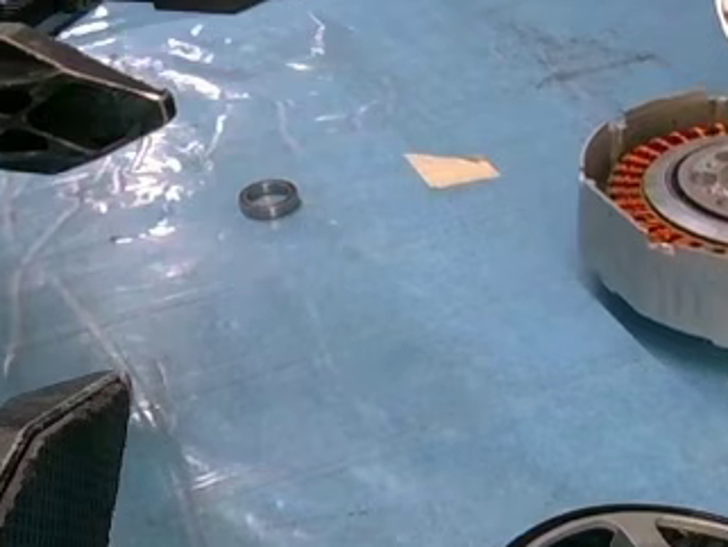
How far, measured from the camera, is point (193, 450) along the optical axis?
21.9 centimetres

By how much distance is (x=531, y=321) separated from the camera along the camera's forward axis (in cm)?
24.3

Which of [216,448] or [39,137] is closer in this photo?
[39,137]

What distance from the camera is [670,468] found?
19.8cm

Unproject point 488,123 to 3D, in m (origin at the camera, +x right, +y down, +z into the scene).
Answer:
(0.048, -0.057, 0.346)

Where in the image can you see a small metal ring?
(271, 198)

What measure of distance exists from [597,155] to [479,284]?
49 millimetres

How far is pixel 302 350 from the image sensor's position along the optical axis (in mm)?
244

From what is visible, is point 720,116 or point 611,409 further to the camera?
point 720,116

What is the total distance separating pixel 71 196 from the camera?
328mm

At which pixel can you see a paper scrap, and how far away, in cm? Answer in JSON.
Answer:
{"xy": [454, 166], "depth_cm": 32.0}

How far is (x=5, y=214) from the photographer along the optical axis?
1.054 feet

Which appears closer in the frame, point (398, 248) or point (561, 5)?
point (398, 248)

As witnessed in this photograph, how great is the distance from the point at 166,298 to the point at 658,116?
6.16 inches

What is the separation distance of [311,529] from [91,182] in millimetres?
189

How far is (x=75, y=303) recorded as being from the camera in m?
0.274

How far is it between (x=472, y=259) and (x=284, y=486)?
0.322 feet

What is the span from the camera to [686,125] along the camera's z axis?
26.7cm

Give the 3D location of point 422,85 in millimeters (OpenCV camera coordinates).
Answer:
(25, -80, 384)
